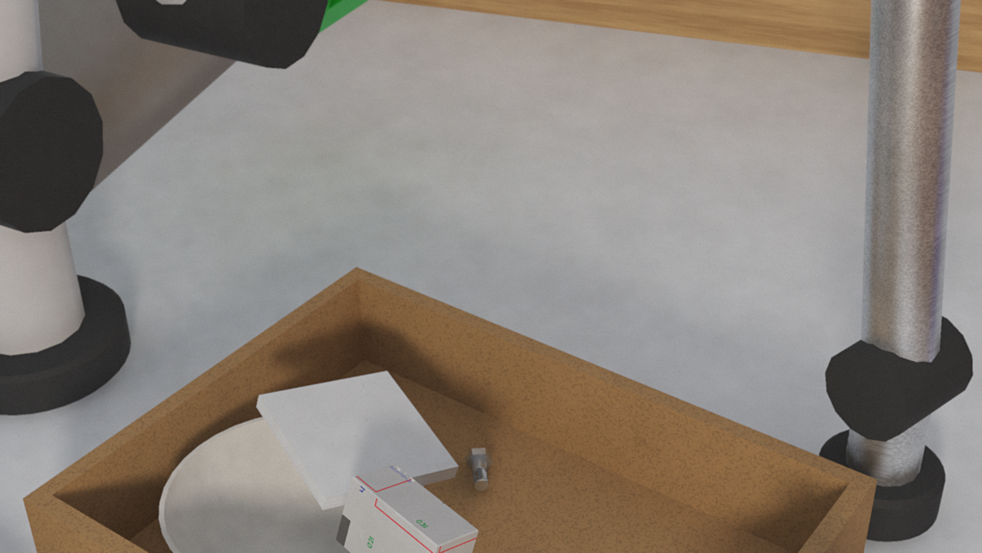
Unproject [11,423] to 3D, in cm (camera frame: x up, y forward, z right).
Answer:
(-10.4, 99.5, -34.0)

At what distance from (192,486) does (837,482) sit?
1.289ft

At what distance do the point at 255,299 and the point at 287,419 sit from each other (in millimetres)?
283

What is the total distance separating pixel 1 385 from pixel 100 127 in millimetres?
194

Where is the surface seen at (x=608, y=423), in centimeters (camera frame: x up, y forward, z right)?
(-9.6, 92.2, 7.7)

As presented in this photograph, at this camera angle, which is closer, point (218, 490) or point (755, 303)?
point (218, 490)

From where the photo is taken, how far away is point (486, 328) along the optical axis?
956 millimetres

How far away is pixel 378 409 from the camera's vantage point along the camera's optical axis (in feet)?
2.901

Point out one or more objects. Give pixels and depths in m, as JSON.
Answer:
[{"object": "bolt", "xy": [479, 467], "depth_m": 0.927}, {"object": "box", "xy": [400, 518], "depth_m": 0.760}]

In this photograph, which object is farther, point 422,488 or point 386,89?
point 386,89

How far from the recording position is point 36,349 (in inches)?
39.60

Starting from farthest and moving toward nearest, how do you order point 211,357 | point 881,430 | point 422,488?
point 211,357 > point 881,430 > point 422,488

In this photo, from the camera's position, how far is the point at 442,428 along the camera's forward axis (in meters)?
0.981

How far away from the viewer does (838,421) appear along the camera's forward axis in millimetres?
987

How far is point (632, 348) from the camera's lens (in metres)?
1.061

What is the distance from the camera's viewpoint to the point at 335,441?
2.788 feet

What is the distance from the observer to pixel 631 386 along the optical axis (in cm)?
90.1

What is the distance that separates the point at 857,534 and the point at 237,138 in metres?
0.750
